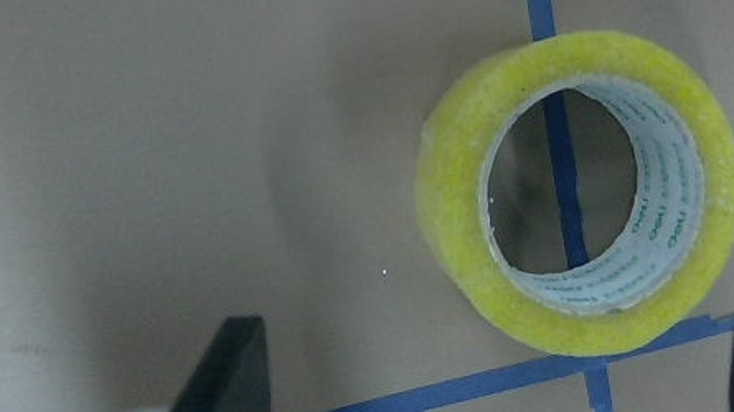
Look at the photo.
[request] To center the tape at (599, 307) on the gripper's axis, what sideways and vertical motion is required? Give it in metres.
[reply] right 0.042 metres, then down 0.041 metres
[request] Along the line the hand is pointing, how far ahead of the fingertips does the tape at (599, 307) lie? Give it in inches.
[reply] 4.3 inches
